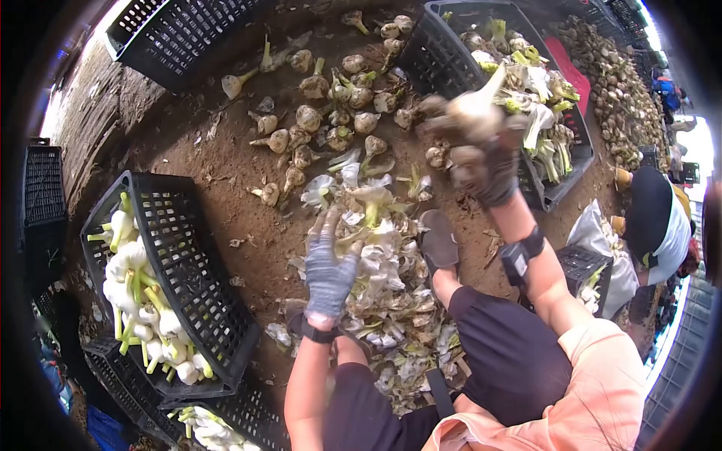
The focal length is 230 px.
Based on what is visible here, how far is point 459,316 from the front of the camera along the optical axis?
0.361 metres

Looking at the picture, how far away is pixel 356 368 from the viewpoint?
1.385 feet

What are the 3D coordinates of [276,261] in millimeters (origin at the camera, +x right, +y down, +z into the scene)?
(-214, 75, 502)

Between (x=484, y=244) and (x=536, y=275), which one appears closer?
(x=536, y=275)

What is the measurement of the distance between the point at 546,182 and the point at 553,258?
0.639 feet

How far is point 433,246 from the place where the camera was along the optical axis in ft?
1.654

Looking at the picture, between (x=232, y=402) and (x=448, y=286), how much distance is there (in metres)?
0.618

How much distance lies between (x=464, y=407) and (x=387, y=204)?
447mm

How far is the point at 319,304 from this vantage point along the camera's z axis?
0.321 m

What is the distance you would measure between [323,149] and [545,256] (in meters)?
0.484

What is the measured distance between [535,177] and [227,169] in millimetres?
639

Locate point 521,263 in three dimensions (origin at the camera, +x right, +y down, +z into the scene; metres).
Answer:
(0.215, 0.049, 0.274)

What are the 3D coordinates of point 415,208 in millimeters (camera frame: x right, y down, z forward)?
(108, -48, 531)

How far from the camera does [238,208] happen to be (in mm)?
475

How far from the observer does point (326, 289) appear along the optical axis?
0.316 meters

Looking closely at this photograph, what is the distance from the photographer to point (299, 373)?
0.302 meters

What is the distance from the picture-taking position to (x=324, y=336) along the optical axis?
0.316m

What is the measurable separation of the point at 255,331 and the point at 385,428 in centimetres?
37.4

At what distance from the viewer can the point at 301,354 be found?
0.313m

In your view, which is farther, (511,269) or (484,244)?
(484,244)
